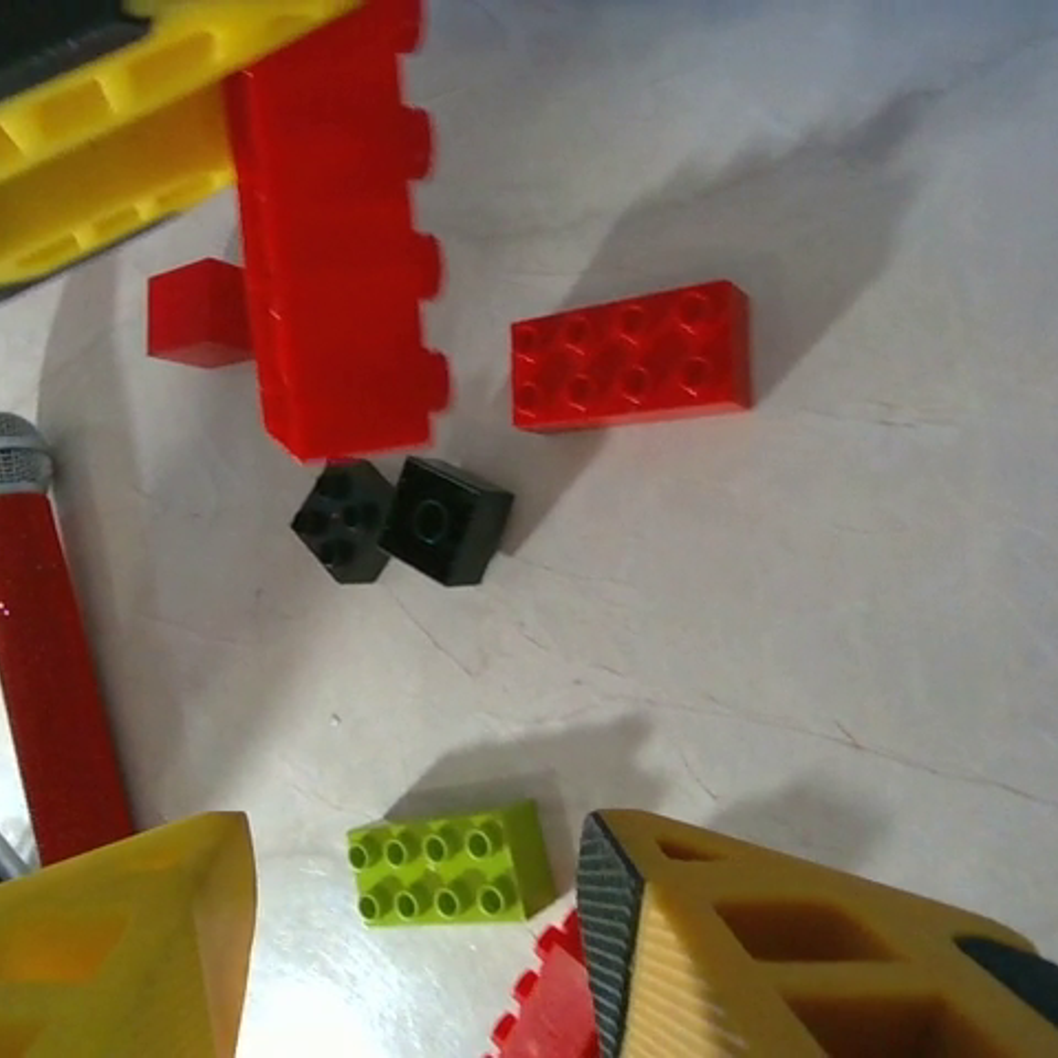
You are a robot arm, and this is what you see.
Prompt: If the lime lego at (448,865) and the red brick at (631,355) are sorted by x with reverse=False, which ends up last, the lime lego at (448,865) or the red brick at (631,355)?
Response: the red brick

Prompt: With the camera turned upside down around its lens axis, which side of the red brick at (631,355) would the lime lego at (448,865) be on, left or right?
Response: right

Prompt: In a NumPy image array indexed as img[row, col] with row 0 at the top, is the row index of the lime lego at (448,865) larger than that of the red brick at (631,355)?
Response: yes

